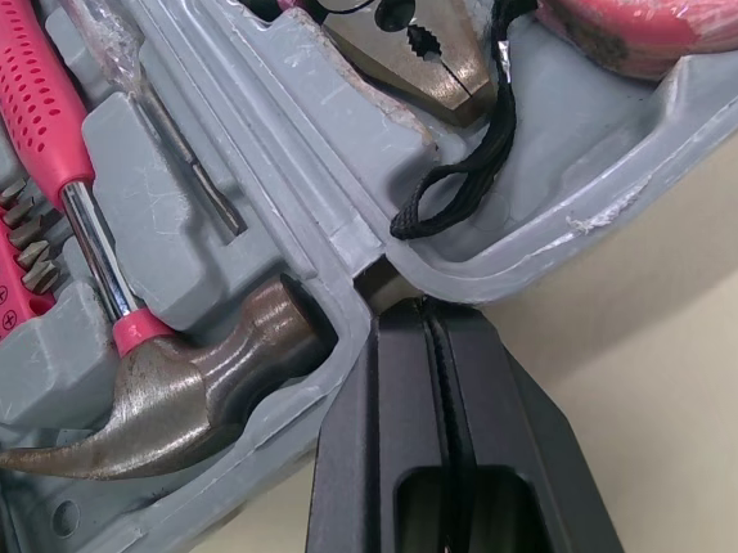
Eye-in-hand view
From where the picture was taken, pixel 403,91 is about 10.9 cm away.
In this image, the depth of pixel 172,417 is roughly 10.4 cm.
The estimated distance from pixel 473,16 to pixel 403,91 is 2.2 cm.
